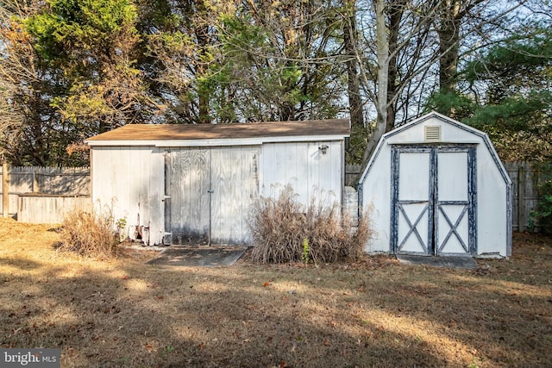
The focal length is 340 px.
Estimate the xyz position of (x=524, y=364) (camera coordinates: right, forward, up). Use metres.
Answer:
(1.91, 2.58, -1.38)

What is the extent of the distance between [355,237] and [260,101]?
652cm

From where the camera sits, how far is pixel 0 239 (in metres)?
7.36

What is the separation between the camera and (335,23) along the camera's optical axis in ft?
31.4

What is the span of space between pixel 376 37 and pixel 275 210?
19.7ft

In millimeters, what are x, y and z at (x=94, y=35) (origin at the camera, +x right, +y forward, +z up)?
(-5304, 9836, 4334)

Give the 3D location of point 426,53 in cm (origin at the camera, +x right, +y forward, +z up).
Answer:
(484, 1083, 419)

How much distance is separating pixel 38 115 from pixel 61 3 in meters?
4.07

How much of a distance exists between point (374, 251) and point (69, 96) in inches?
421

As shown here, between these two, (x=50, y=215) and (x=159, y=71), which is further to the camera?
(x=159, y=71)

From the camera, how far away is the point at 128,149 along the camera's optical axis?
732cm

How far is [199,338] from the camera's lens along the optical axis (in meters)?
2.99

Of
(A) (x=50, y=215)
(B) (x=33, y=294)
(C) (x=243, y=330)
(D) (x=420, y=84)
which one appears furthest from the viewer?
(D) (x=420, y=84)

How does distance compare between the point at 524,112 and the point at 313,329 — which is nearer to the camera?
the point at 313,329

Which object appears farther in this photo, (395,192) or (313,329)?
(395,192)

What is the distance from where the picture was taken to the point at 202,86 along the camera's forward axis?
10336mm

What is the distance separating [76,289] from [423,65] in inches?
392

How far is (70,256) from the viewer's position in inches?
233

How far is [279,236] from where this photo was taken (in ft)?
18.8

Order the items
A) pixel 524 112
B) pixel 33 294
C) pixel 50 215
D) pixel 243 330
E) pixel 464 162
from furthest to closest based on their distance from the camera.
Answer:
pixel 50 215 > pixel 524 112 > pixel 464 162 > pixel 33 294 > pixel 243 330

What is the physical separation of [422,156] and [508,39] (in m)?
4.20

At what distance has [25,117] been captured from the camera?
36.9 ft

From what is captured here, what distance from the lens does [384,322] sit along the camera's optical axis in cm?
330
